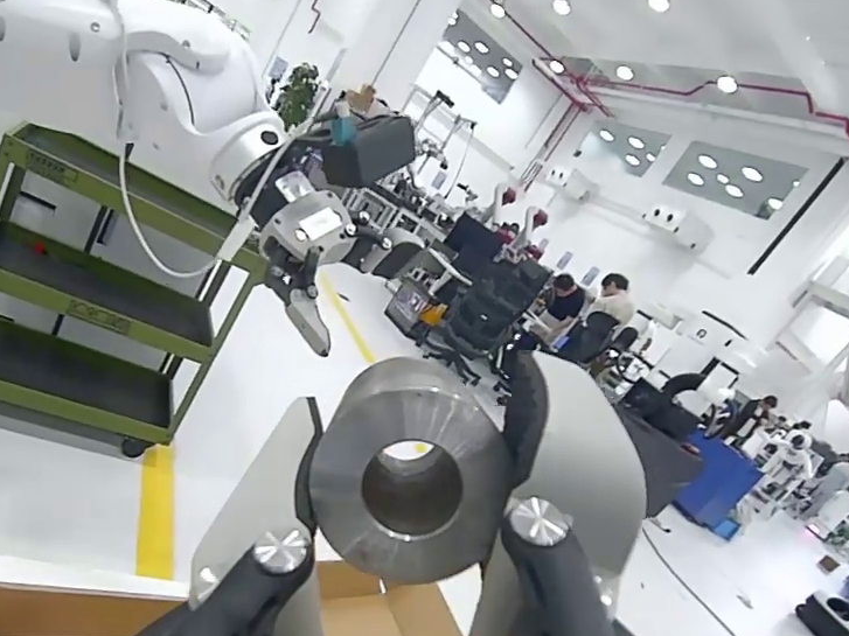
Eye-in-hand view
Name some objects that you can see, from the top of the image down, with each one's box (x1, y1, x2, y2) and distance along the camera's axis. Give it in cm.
- black office chair: [425, 275, 523, 385]; 388.0 cm
- humanoid robot: [752, 426, 815, 510]; 519.2 cm

